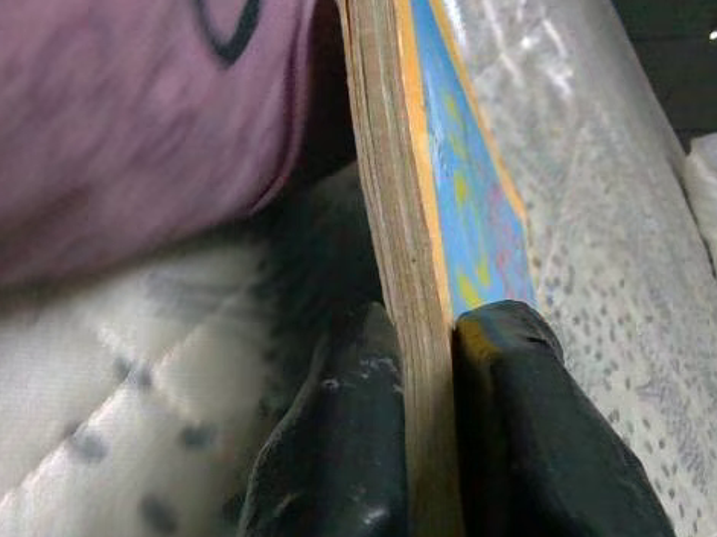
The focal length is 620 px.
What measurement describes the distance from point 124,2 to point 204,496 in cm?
8.1

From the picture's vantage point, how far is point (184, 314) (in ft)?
0.402

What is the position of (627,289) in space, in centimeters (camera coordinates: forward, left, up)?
(43.7, -19.3, -1.6)

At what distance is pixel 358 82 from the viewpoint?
0.106 m

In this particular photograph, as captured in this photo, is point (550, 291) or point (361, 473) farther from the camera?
point (550, 291)

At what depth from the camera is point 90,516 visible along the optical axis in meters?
0.096

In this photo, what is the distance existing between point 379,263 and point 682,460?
0.383 metres

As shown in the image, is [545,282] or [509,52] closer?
[545,282]

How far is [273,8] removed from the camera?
0.100 metres

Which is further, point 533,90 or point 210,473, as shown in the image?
point 533,90

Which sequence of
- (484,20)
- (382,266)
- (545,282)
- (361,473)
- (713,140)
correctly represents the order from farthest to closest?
1. (713,140)
2. (484,20)
3. (545,282)
4. (382,266)
5. (361,473)

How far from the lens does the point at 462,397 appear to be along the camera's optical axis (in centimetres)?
8.1

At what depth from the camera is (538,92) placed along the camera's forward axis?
1.440 feet

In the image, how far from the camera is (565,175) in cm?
41.8

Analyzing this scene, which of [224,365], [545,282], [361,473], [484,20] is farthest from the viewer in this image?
[484,20]

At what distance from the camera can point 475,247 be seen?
13.4 centimetres

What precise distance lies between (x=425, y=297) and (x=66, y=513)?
0.063 meters

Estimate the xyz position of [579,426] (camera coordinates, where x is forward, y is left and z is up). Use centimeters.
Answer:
(6.4, -2.3, -1.7)

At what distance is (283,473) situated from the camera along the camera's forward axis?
0.062 meters

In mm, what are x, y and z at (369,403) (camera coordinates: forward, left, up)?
(67, -1, -15)

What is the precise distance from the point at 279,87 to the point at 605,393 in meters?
0.279

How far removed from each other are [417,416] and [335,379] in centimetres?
1.6

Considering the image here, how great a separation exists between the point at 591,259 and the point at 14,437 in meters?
0.364
